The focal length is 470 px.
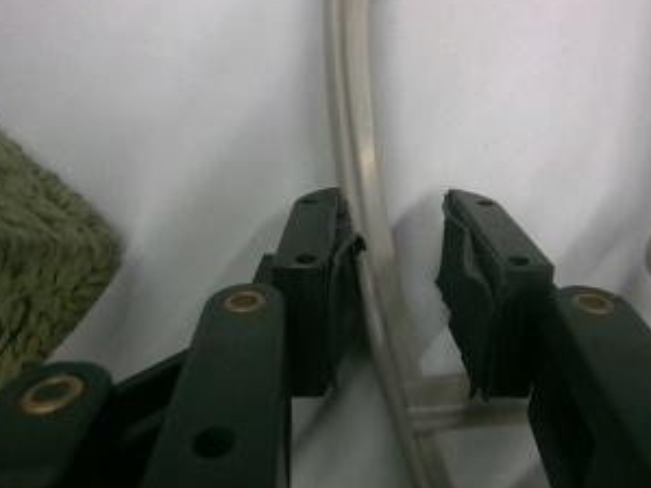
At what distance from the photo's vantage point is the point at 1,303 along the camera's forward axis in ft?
0.29

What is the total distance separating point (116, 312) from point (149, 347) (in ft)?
0.04

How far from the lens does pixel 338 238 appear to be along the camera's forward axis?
8.9 centimetres

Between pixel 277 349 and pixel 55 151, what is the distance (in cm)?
8.9

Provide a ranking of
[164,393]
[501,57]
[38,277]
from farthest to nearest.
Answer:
1. [501,57]
2. [38,277]
3. [164,393]

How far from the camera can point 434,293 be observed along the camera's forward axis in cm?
10.7

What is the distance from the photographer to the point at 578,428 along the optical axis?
65 mm

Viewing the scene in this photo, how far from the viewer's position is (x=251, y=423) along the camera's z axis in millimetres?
51

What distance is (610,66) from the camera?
0.354ft

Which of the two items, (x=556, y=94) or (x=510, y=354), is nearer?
(x=510, y=354)

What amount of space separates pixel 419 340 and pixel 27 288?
7.9cm

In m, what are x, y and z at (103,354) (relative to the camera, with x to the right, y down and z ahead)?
(-0.052, 0.026, 0.114)

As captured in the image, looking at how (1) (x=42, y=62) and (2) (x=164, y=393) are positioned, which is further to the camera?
(1) (x=42, y=62)

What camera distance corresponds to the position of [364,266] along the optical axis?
9.8 centimetres

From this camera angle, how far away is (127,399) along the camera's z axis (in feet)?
0.21

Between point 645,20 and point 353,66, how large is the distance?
0.235 feet

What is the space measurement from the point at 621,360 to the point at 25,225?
0.10 meters

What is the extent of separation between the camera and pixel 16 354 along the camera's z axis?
0.329ft

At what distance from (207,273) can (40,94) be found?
60mm

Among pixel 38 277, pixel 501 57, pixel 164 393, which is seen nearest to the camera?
pixel 164 393

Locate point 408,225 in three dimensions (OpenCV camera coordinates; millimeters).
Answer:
(19, -4, 108)

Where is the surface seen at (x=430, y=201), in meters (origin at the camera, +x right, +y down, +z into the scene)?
(0.025, -0.010, 0.111)
